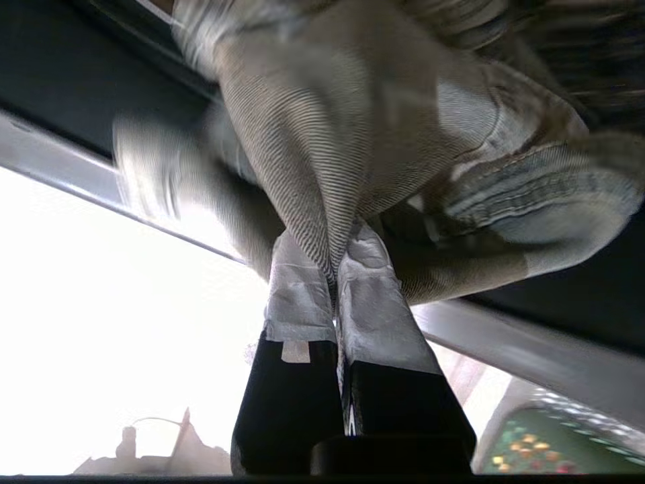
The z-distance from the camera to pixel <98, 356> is 670 millimetres.
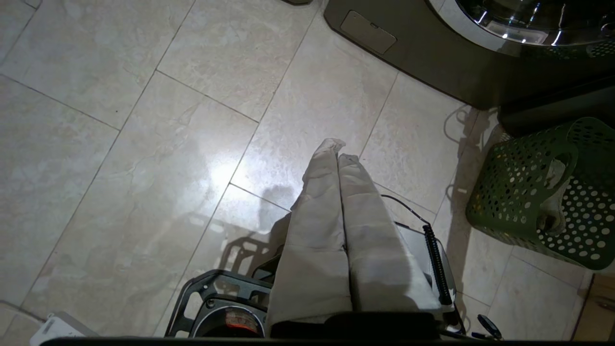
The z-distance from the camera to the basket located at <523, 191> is 889 millimetres.
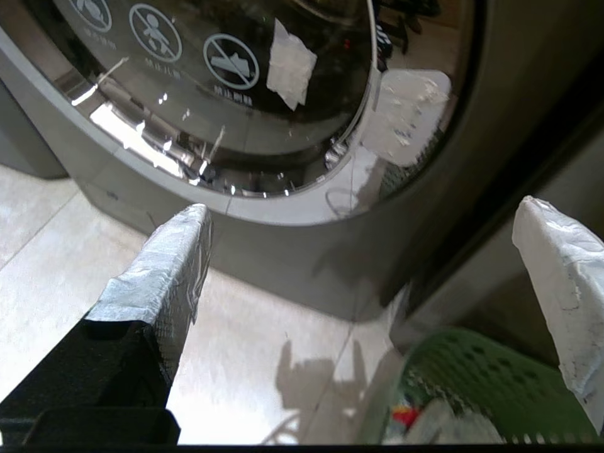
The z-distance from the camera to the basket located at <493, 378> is 608 millimetres.
